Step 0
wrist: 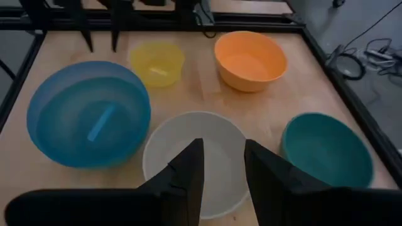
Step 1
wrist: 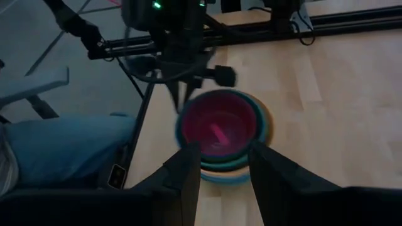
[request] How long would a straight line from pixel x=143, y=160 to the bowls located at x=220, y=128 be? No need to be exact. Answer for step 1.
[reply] Approximately 20 centimetres
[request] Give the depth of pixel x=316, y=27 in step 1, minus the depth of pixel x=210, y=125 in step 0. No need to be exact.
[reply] 20 centimetres
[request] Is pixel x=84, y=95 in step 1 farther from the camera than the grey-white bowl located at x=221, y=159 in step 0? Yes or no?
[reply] Yes
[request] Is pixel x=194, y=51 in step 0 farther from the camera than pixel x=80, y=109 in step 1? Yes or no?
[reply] No
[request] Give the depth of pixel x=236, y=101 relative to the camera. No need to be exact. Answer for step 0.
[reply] Approximately 46 centimetres
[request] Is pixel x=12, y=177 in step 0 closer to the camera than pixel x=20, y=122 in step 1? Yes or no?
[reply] Yes
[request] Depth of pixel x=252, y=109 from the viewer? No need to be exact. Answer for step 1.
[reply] Approximately 35 centimetres
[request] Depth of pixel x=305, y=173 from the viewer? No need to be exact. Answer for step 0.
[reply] Approximately 7 centimetres
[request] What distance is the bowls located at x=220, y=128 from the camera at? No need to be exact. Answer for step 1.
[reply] Approximately 37 centimetres
